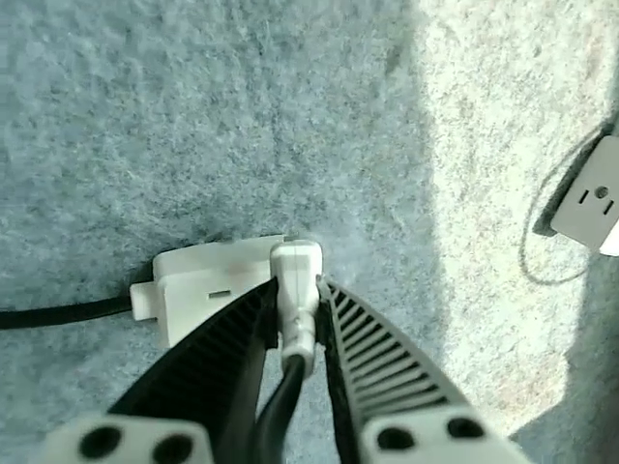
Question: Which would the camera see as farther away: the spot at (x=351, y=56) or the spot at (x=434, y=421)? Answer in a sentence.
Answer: The spot at (x=351, y=56) is farther.

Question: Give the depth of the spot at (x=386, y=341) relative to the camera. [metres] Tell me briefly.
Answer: Roughly 0.101 metres.

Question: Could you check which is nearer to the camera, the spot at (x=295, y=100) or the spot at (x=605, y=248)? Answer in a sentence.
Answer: The nearer one is the spot at (x=295, y=100).

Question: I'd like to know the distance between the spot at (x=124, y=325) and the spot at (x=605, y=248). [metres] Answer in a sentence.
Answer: The distance is about 0.215 metres.

